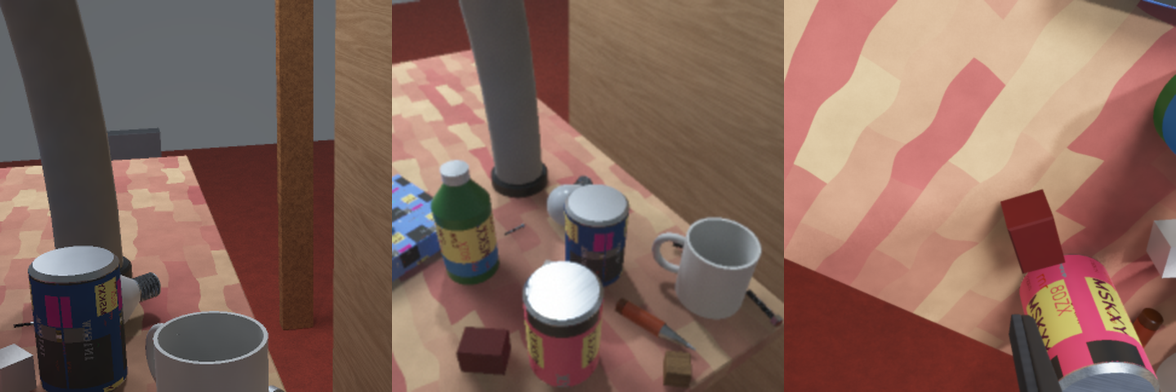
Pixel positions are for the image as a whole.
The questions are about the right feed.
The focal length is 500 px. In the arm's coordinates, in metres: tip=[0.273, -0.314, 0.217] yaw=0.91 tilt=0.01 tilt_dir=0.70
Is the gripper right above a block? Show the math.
Block: pixel (1032, 231)
Spot straight below the gripper: (897, 40)
Offset right in the picture ~ 0.089 m
Offset up in the picture ~ -0.122 m
Picture right, in the arm's axes = (cos(yaw), sin(yaw)) = (cos(0.91), sin(0.91)) = (0.614, 0.790)
Picture up, in the arm's axes = (-sin(yaw), cos(yaw)) = (-0.790, 0.614)
Move = offset right * picture right + offset up * picture up = 0.089 * (0.614, 0.790) + (-0.122) * (-0.790, 0.614) = (0.151, -0.005) m
Target = tip + move = (0.273, -0.314) + (0.151, -0.005) = (0.424, -0.319) m
Distance to move = sqrt(0.151**2 + (-0.005)**2) = 0.151 m
Lined up (within 0.02 m)? 0.151 >= 0.02, so no
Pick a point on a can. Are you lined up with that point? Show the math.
Can: pixel (1086, 328)
Spot straight below the gripper: (897, 40)
Offset right in the picture ~ 0.123 m
Offset up in the picture ~ -0.173 m
Picture right, in the arm's axes = (cos(yaw), sin(yaw)) = (cos(0.91), sin(0.91)) = (0.614, 0.790)
Picture up, in the arm's axes = (-sin(yaw), cos(yaw)) = (-0.790, 0.614)
Move = offset right * picture right + offset up * picture up = 0.123 * (0.614, 0.790) + (-0.173) * (-0.790, 0.614) = (0.212, -0.009) m
Target = tip + move = (0.273, -0.314) + (0.212, -0.009) = (0.485, -0.323) m
Distance to move = sqrt(0.212**2 + (-0.009)**2) = 0.212 m
Lined up (within 0.02 m)? 0.212 >= 0.02, so no
